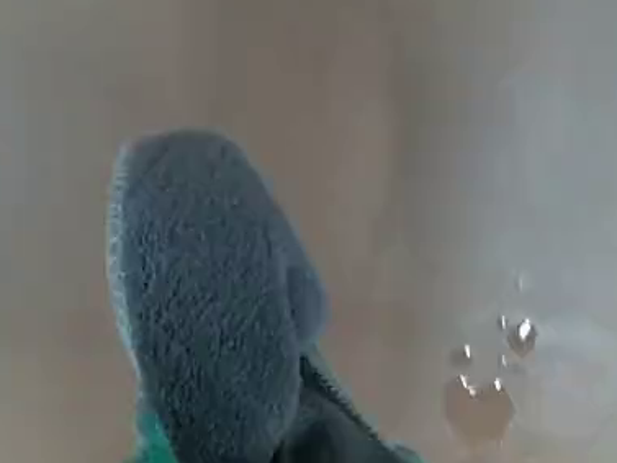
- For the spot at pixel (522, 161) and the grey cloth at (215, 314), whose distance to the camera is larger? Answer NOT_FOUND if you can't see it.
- The spot at pixel (522, 161)
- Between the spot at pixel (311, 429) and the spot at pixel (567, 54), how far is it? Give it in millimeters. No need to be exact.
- 181 mm
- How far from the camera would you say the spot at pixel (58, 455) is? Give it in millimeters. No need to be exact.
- 294 mm
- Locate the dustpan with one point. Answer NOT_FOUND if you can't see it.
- NOT_FOUND
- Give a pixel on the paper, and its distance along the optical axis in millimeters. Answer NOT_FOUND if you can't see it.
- NOT_FOUND
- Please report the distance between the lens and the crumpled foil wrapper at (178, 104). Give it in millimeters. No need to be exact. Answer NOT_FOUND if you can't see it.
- NOT_FOUND
